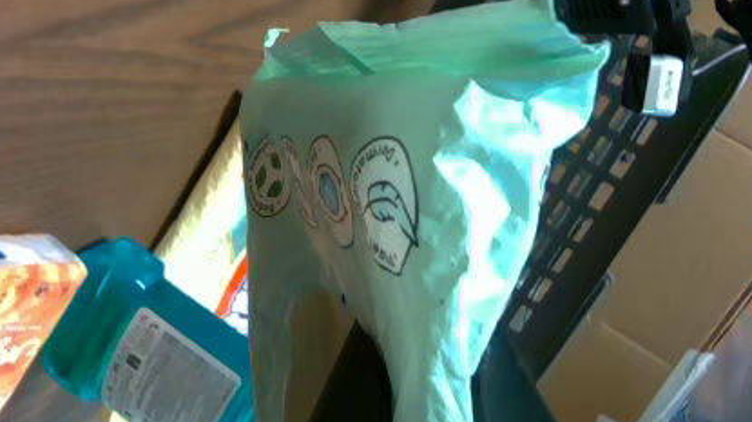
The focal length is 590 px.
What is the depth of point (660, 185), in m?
0.516
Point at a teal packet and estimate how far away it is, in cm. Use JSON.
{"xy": [410, 116], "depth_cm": 8.1}
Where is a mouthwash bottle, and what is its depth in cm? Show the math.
Position in the image: (144, 352)
Edges: (130, 421), (202, 306)
Span in pixels = √((202 - 130)² + (421 - 306)²) = 136 px
Physical span ≈ 6.2 cm
Depth = focal length × physical span / span in pixels = 590 × 6.2 / 136 = 26.9 cm
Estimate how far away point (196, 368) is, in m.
0.250
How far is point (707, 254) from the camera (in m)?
0.929
